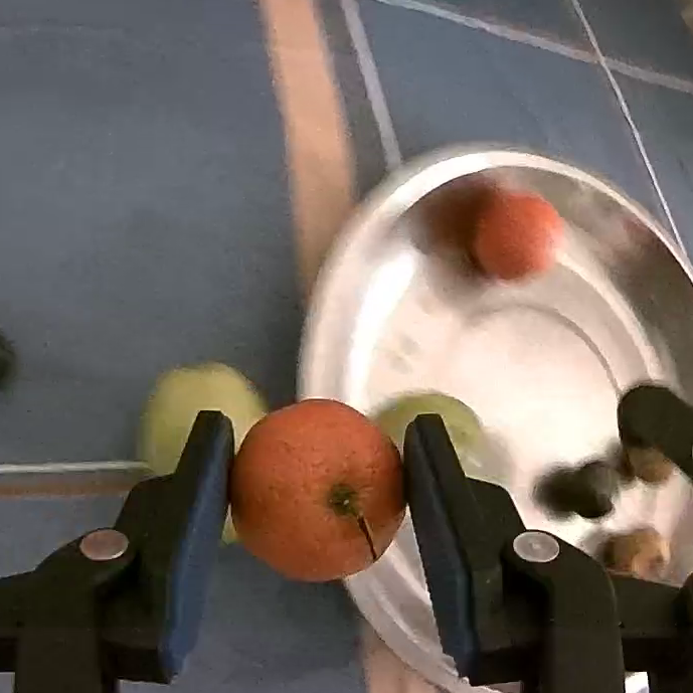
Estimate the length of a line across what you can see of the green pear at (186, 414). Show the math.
Real size ~ 3.5 cm
Endpoints: (140, 433), (255, 388)
Size in the image = sqrt((255 - 140)**2 + (433 - 388)**2) = 123 px
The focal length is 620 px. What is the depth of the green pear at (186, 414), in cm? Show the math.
Distance = focal length * real size / size in the image = 620 * 3.5 / 123 = 17.6 cm
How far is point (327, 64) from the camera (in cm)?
26.6
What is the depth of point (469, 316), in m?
0.247
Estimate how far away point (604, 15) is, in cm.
40.3
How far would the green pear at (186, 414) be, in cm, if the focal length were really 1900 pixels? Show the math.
Distance = focal length * real size / size in the image = 1900 * 3.5 / 123 = 54.1 cm
